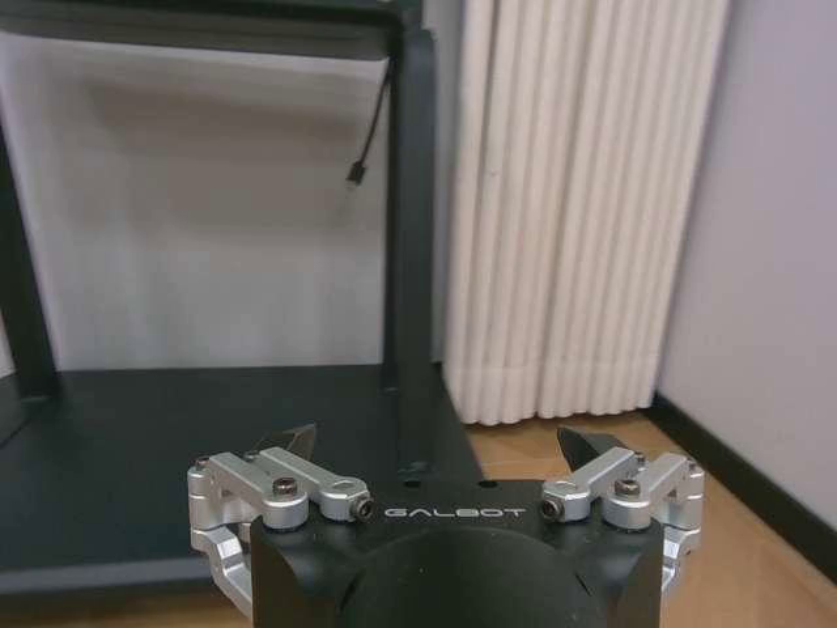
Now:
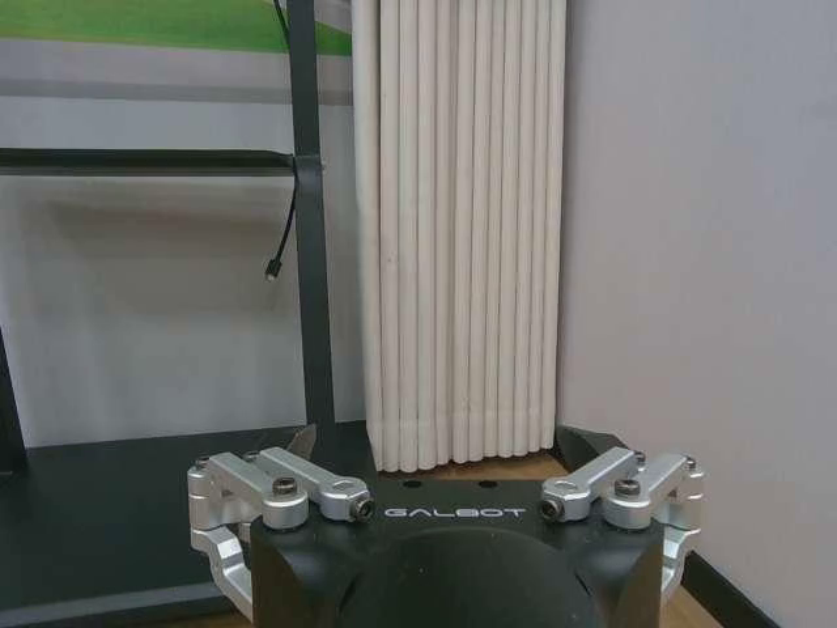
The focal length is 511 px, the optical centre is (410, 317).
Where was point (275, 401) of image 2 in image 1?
[336, 334]
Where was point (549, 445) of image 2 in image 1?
[647, 404]
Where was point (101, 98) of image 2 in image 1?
out of view
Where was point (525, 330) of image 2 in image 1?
[640, 270]
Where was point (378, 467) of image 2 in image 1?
[458, 418]
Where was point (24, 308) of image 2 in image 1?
[55, 208]
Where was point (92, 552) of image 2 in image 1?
[143, 500]
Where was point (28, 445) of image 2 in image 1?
[60, 367]
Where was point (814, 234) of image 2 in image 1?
out of view
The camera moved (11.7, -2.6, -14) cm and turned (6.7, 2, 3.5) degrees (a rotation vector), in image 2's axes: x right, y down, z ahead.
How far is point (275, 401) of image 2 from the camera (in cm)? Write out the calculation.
In image 1: (336, 334)
Lens distortion: small
Without the rotation = (336, 334) rotated by (-6.7, -2, -3.5) degrees = (320, 400)
Parallax in x = 320 − 275 = 45 px
Pixels from centre = 320 − 410 = -90 px
Depth = (focal length × move right − pixels from centre × move ahead) ÷ parallax = (511 × 11.7 − (-90) × (-14)) ÷ 45 = (5978.7 − 1260) ÷ 45 = 4718.7 ÷ 45 = 104.9 cm
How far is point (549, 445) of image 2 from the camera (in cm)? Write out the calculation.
In image 1: (647, 404)
Lens distortion: small
Without the rotation = (647, 404) rotated by (-6.7, -2, -3.5) degrees = (638, 451)
Parallax in x = 638 − 549 = 89 px
Pixels from centre = 638 − 410 = 228 px
Depth = (focal length × move right − pixels from centre × move ahead) ÷ parallax = (511 × 11.7 − 228 × (-14)) ÷ 89 = (5978.7 − (-3192)) ÷ 89 = 9170.7 ÷ 89 = 103.0 cm
